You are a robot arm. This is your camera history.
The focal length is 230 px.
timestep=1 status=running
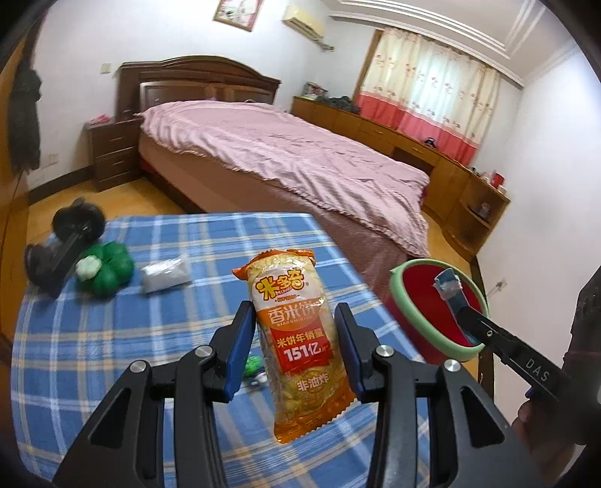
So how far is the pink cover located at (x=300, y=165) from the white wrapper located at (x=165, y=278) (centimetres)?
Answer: Looks like 80.8 cm.
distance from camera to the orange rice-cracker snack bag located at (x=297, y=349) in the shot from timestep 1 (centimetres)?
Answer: I'd estimate 9.9 cm.
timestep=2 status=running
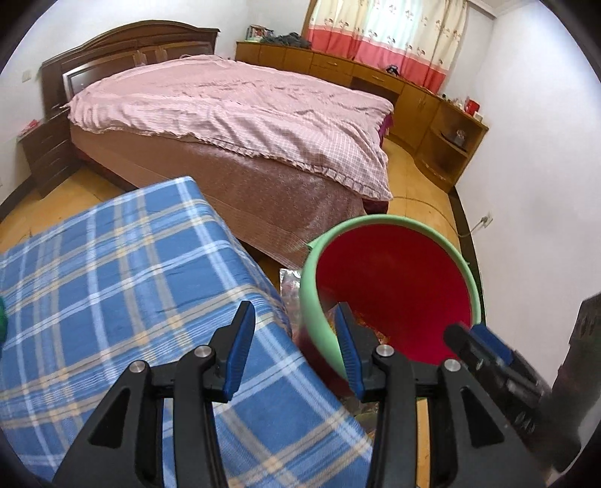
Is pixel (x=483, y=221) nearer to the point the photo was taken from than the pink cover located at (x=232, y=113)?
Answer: No
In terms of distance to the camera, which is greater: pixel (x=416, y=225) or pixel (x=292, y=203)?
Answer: It's pixel (x=292, y=203).
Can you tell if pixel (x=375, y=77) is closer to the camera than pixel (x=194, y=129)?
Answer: No
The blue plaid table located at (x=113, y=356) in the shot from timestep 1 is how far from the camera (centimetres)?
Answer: Around 16.8 cm.
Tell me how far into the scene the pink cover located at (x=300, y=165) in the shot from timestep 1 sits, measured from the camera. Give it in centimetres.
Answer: About 94.0 cm from the camera.
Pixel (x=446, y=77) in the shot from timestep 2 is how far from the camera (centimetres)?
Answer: Depth: 181.4 cm.
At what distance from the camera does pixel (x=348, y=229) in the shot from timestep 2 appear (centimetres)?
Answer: Somewhere near 29.6 cm.
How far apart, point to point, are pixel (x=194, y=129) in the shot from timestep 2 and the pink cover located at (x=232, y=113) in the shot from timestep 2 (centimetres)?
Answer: Just about 13.6 cm.
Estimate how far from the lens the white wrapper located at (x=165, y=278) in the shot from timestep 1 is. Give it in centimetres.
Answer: That's 25.3 cm.
